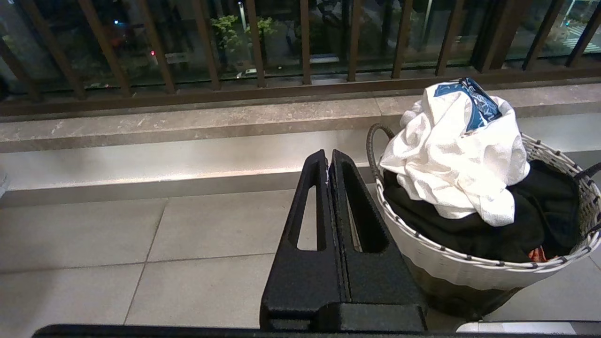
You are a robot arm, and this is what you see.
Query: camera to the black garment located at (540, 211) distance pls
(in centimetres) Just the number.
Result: 51.6
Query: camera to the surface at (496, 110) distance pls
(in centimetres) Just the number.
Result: 58.8
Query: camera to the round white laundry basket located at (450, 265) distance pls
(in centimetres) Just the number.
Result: 48.4
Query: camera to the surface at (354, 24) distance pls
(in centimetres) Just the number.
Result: 76.9
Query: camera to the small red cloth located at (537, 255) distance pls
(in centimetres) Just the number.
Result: 50.9
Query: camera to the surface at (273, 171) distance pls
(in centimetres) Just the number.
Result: 98.6
